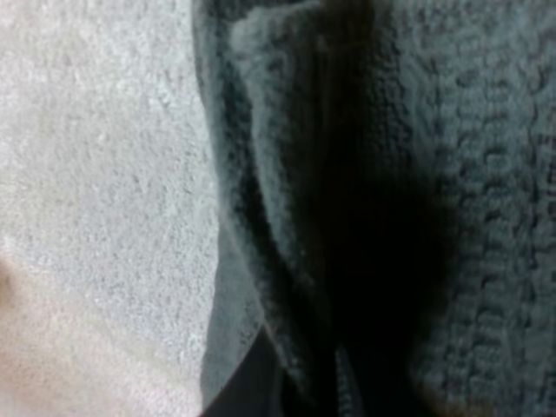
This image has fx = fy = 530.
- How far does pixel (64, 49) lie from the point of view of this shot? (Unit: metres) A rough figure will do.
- 0.20 m
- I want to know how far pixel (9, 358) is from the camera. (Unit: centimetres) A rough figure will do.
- 32 cm
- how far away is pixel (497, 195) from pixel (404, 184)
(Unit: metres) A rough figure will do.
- 0.02 m
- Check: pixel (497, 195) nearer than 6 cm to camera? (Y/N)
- N
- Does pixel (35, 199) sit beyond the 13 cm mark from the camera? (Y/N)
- Y
